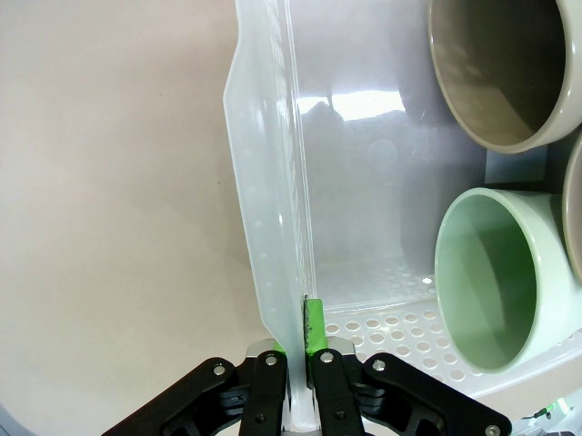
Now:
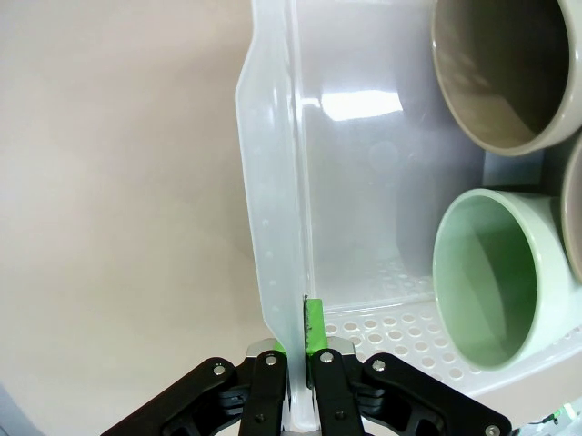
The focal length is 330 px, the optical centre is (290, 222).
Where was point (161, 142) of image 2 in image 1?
[87, 120]
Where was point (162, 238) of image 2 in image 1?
[94, 218]
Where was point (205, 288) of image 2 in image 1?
[139, 270]
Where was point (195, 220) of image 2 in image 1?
[122, 198]
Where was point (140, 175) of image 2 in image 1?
[71, 155]
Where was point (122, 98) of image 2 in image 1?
[53, 80]
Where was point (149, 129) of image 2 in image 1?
[76, 108]
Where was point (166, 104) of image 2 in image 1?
[91, 82]
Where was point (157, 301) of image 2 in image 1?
[97, 284]
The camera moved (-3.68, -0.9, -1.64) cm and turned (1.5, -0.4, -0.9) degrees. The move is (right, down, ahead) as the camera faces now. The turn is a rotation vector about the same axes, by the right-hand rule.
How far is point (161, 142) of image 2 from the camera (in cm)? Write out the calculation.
In image 1: (87, 120)
Lens distortion: too large to triangulate
Estimated depth ≈ 16.6 cm
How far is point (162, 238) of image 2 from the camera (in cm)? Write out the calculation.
In image 1: (94, 218)
Lens distortion: too large to triangulate
Estimated depth ≈ 18.7 cm
